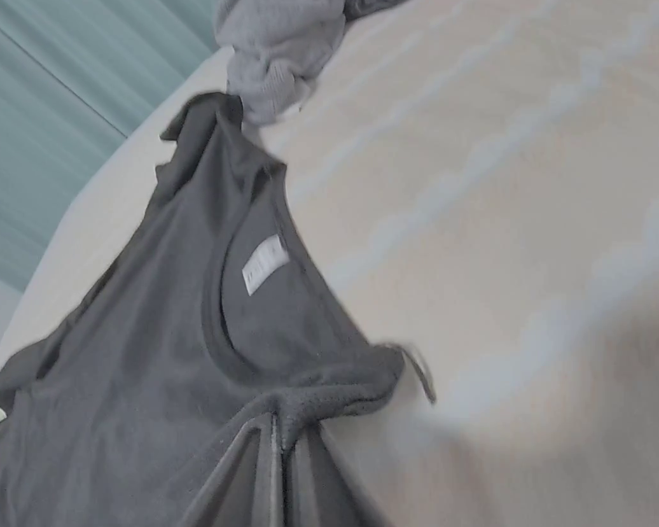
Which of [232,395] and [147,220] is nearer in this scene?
[232,395]

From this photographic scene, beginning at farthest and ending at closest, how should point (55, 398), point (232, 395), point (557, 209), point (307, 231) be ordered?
point (55, 398) > point (307, 231) > point (232, 395) > point (557, 209)

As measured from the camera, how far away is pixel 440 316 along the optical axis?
0.393 ft

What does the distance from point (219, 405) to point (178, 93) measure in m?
1.026

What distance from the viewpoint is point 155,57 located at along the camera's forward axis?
115.3cm

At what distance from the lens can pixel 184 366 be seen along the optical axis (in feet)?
0.545

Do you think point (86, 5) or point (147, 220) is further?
point (86, 5)

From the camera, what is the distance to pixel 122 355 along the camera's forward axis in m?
0.194

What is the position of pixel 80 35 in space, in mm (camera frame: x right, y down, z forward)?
(-1032, -986, 963)

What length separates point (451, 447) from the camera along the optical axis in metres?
0.094

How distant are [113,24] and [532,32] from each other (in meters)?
1.568

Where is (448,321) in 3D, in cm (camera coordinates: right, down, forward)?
(4.3, 2.1, 11.7)

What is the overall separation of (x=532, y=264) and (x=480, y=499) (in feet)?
0.255

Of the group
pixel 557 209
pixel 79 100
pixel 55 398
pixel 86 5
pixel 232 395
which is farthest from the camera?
pixel 79 100

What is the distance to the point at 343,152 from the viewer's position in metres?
0.205

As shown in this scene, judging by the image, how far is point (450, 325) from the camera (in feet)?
0.382

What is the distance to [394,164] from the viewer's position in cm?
17.5

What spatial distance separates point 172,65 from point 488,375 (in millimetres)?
1608

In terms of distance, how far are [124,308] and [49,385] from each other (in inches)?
5.68

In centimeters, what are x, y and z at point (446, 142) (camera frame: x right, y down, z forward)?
(6.2, -6.1, 16.2)

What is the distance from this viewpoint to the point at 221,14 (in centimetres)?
30.4

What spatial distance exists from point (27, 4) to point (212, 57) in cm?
97.8
